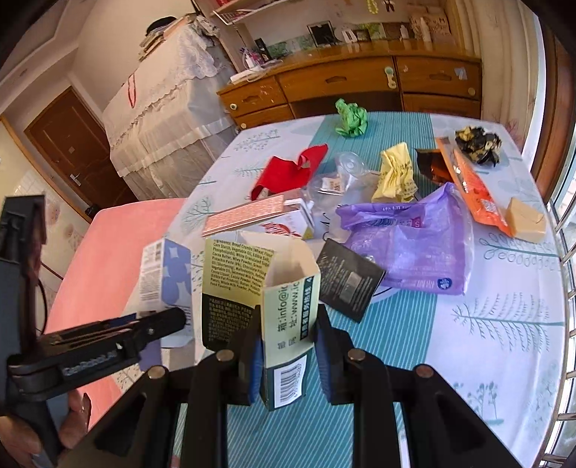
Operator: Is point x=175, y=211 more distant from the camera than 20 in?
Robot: Yes.
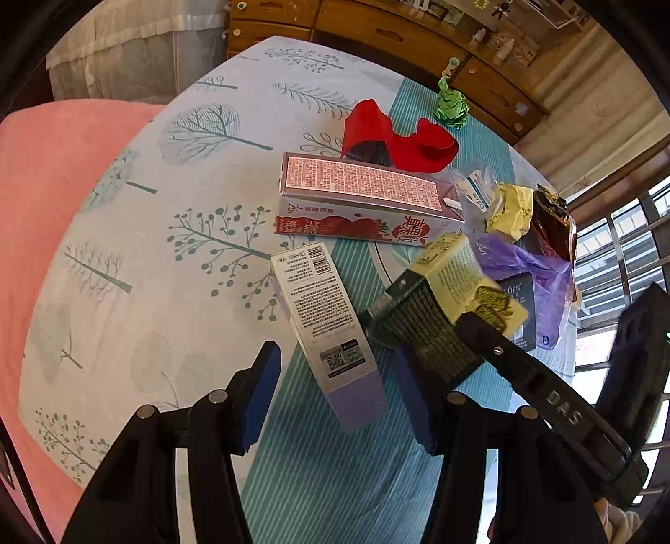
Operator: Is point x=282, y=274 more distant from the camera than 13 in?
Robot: No.
